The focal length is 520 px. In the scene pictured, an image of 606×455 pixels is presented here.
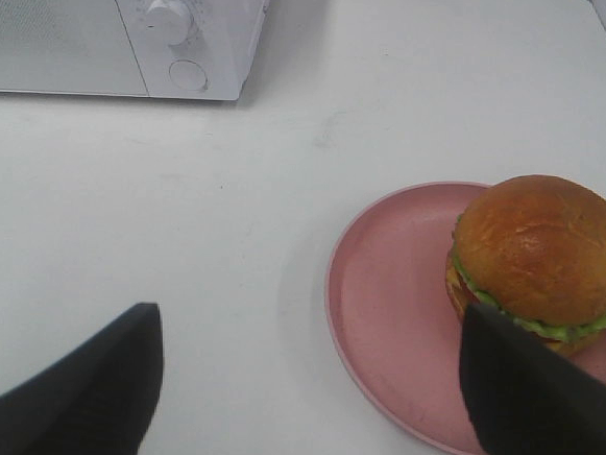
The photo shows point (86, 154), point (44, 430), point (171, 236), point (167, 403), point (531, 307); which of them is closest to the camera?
point (44, 430)

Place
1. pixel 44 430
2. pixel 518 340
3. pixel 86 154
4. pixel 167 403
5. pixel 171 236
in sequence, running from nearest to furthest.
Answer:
1. pixel 44 430
2. pixel 518 340
3. pixel 167 403
4. pixel 171 236
5. pixel 86 154

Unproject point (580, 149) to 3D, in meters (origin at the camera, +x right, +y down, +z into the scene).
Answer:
(0.257, -0.072, 0.478)

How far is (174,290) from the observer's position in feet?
1.33

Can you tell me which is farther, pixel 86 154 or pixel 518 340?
pixel 86 154

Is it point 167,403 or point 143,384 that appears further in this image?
point 167,403

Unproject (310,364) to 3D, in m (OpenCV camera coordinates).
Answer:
(0.005, 0.095, 0.365)

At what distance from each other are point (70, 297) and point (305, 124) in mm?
262

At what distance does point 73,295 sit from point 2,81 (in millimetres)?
268

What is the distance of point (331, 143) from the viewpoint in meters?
0.50

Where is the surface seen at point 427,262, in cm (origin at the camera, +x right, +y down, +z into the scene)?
(9.6, 2.7, 40.3)

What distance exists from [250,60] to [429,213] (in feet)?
0.85

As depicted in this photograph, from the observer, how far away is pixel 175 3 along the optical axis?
430mm

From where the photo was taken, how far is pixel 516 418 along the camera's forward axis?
96 millimetres

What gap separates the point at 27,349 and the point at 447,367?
0.29 m

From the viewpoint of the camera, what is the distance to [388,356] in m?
0.36

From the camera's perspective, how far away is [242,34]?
50.5cm

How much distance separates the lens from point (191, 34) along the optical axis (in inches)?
18.10

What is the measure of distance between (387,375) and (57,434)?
301 millimetres

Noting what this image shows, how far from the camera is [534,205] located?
310 mm

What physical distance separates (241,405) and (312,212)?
16.9 cm

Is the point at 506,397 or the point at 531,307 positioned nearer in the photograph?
the point at 506,397

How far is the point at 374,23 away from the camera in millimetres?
621
